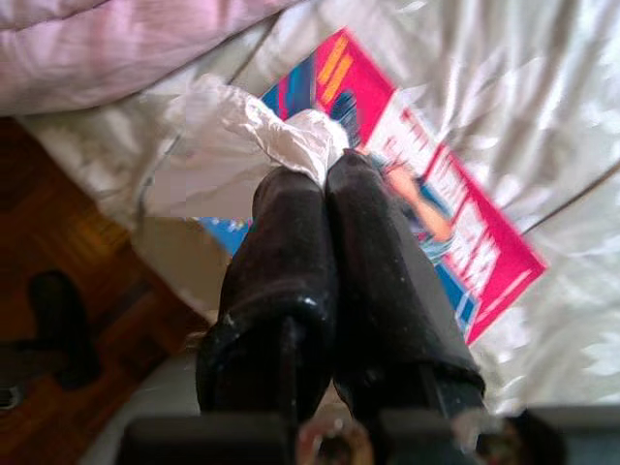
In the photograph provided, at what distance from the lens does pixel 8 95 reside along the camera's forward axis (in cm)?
22.9

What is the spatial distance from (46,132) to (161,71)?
98 millimetres

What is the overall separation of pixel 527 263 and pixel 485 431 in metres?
0.236

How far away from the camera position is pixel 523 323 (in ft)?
0.893

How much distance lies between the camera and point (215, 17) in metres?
0.224

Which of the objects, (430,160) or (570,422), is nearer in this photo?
(570,422)

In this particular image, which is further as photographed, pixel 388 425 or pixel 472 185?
pixel 472 185

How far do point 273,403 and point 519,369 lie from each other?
272 millimetres

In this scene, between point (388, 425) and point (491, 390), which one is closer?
point (388, 425)

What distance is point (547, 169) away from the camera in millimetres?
267

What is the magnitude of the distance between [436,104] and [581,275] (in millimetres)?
162

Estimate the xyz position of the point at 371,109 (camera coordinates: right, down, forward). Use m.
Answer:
(0.039, -0.075, 0.242)

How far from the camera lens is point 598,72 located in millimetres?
268

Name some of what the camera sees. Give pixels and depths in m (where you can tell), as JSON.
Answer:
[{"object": "flat pink-and-blue printed packet", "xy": [465, 243], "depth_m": 0.253}, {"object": "crumpled white wrapper", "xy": [242, 137]}]

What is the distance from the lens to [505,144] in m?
0.263

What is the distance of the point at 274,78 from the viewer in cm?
24.2

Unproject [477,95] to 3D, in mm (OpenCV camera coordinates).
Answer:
(112, -90, 258)

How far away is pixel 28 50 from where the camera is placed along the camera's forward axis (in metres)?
0.217
